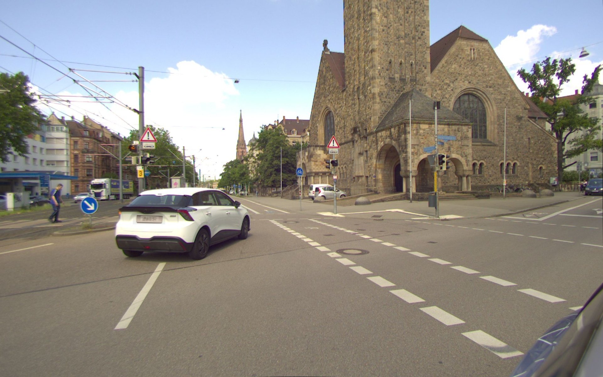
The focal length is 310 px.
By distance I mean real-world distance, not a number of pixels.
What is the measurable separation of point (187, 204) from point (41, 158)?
302ft

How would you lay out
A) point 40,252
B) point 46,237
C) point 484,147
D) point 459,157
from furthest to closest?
1. point 484,147
2. point 459,157
3. point 46,237
4. point 40,252

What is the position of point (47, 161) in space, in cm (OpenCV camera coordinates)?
(-6241, -573, 7798)

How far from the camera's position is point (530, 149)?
39.7 metres

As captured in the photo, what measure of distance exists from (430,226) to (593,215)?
9.08m

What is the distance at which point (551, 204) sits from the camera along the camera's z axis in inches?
845

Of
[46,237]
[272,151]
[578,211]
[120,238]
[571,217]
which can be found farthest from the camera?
[272,151]

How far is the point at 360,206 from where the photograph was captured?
868 inches

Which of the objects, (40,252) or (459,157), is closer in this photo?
(40,252)

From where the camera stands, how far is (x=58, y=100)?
616 inches

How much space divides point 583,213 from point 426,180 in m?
18.4

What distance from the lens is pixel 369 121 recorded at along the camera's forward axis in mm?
33132

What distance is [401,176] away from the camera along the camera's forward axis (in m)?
33.8

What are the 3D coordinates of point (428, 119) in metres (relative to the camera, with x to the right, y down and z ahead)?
(11.46, -5.51, 27.29)

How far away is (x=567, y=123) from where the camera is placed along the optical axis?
5528 centimetres

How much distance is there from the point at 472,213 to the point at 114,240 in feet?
54.5

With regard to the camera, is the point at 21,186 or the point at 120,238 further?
the point at 21,186

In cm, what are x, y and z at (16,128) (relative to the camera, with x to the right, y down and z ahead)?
(-3354, -644, 3723)

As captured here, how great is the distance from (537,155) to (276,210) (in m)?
38.5

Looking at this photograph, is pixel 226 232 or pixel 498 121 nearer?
pixel 226 232

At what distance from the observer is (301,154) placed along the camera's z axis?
45.0 metres

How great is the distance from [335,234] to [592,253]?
239 inches

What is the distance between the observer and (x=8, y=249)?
7.83 meters
